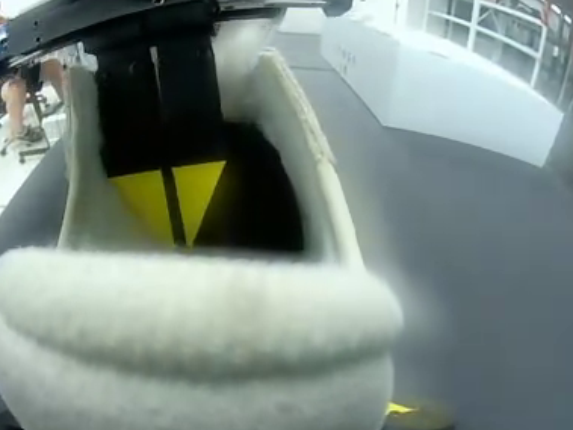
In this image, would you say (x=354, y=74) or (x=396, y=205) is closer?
(x=396, y=205)

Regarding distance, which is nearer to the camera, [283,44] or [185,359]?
[185,359]

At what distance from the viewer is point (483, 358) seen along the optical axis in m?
0.140

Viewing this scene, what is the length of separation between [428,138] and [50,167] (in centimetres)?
39.9

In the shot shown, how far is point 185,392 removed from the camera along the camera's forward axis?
1.34 inches

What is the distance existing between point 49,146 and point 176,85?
82.58 inches

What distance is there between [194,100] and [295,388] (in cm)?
9.9

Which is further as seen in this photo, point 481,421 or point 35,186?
point 35,186

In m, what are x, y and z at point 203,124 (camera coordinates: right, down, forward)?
(-0.028, -0.033, 0.109)

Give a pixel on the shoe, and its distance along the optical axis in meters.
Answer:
(195, 408), 0.034 meters

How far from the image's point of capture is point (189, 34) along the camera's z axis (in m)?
0.097

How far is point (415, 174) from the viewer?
26.9cm

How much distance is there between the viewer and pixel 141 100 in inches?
4.00

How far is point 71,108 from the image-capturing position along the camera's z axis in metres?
0.090

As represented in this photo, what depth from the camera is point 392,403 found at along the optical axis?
0.120 metres

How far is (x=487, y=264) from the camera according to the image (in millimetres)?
196

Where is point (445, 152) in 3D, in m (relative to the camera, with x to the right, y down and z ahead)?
(0.176, -0.075, 0.319)
